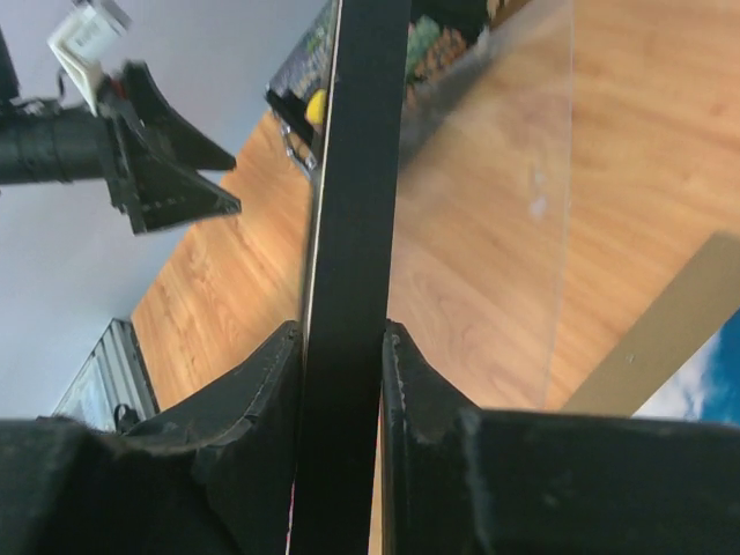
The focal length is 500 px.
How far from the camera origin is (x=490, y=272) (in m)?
0.42

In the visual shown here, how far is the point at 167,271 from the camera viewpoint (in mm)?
796

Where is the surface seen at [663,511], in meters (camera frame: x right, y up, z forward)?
(0.018, -0.014, 0.030)

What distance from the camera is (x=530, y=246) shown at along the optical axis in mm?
409

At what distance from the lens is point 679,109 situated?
369mm

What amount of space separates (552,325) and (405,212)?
195 millimetres

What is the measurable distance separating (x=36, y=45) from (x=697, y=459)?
2.587ft

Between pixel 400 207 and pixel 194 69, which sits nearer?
pixel 400 207

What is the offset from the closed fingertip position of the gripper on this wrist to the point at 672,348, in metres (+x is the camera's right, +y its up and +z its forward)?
(0.203, -0.028, 0.171)

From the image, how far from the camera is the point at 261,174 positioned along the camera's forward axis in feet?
2.32

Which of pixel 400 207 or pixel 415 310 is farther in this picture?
pixel 400 207

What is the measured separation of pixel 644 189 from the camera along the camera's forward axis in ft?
1.20

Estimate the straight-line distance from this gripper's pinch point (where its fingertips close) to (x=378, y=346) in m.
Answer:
0.02

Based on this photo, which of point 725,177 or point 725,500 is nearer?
point 725,500

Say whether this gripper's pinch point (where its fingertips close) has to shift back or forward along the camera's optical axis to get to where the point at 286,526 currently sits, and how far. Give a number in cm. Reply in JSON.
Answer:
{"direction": "back", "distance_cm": 3.7}

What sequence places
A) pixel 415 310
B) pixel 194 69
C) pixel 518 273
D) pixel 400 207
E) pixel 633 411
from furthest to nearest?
1. pixel 194 69
2. pixel 400 207
3. pixel 415 310
4. pixel 518 273
5. pixel 633 411

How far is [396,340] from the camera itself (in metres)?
0.12

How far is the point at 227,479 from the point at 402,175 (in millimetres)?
484

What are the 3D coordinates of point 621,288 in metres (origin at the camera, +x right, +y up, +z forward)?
(0.177, -0.008, 0.354)

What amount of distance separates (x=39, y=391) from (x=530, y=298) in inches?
34.00

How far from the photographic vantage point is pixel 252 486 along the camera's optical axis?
0.08 m

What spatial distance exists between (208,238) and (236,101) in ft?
0.74

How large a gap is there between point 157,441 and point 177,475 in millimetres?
16

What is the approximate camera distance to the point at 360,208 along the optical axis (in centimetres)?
13.7

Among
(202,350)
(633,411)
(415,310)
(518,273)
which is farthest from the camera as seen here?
(202,350)

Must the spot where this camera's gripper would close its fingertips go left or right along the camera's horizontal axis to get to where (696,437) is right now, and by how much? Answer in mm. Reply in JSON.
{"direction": "right", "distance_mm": 32}

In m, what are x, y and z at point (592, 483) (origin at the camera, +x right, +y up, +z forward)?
(0.014, -0.013, 0.031)
